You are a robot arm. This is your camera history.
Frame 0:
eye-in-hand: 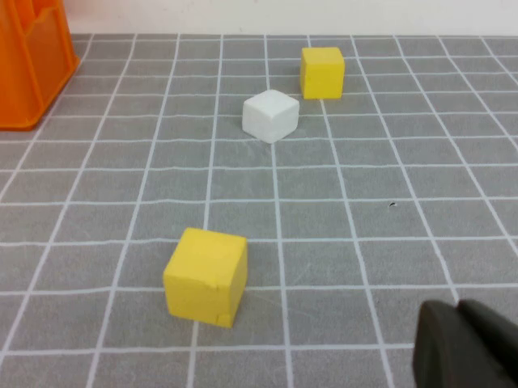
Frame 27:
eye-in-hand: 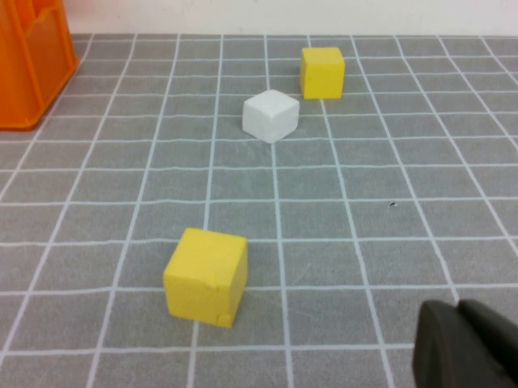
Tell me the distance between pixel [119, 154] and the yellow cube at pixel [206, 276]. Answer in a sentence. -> The actual distance between pixel [119, 154] and the yellow cube at pixel [206, 276] is close to 178 mm.
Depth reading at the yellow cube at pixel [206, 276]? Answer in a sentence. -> In this image, the depth of the yellow cube at pixel [206, 276] is roughly 241 mm.
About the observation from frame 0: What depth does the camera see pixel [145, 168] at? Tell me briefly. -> The range from the camera to pixel [145, 168] is 367 mm.
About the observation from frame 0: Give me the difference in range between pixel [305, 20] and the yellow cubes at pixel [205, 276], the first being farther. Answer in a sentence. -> The additional distance from the camera to pixel [305, 20], beyond the yellow cubes at pixel [205, 276], is 308 mm.
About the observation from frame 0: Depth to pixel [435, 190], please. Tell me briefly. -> The camera's distance to pixel [435, 190] comes out to 346 mm.
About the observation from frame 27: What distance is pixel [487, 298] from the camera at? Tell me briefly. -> The camera sees pixel [487, 298] at a depth of 274 mm.
